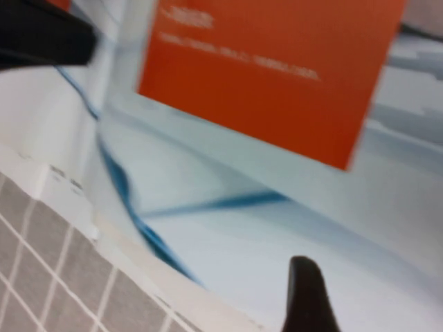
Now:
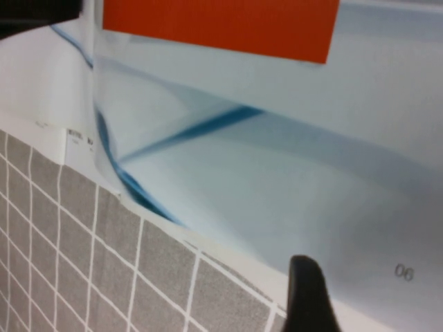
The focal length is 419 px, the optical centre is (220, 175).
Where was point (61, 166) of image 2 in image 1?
[35, 200]
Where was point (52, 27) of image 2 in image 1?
[57, 68]
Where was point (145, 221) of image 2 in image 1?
[119, 271]
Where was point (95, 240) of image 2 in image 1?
[57, 283]
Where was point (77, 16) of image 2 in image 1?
[84, 65]
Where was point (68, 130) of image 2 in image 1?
[51, 167]
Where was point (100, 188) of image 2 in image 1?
[75, 230]
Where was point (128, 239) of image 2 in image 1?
[95, 287]
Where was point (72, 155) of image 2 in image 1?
[50, 191]
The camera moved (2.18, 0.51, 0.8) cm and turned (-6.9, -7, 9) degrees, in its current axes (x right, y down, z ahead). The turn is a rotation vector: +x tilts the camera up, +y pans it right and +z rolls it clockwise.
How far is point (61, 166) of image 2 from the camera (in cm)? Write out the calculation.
Same point in image 1: (35, 200)
Lens distortion: small
Without the rotation = (35, 200) rotated by (6.9, 7, -9) degrees = (96, 173)
Parallax in x = 96 - 61 = 35 px
Pixels from centre = 96 - 220 = -124 px
Depth = (focal length * move right - pixels from centre * move ahead) / parallax = (419 * 2.18 - (-124) * 0.8) / 35 = (913.42 - (-99.2)) / 35 = 1012.62 / 35 = 28.9 cm
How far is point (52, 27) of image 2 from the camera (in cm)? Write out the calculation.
Same point in image 1: (57, 68)
Lens distortion: small
Without the rotation = (57, 68) rotated by (6.9, 7, -9) degrees = (91, 41)
Parallax in x = 91 - 52 = 39 px
Pixels from centre = 91 - 220 = -129 px
Depth = (focal length * move right - pixels from centre * move ahead) / parallax = (419 * 2.18 - (-129) * 0.8) / 39 = (913.42 - (-103.2)) / 39 = 1016.62 / 39 = 26.1 cm
